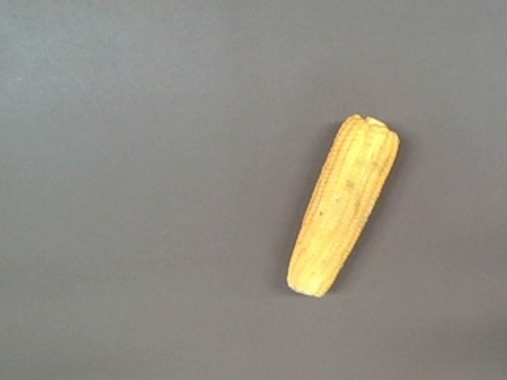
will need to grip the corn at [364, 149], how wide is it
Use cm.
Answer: 4.9 cm
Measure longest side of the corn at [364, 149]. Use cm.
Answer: 15.6 cm
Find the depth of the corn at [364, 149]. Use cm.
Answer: 48.2 cm
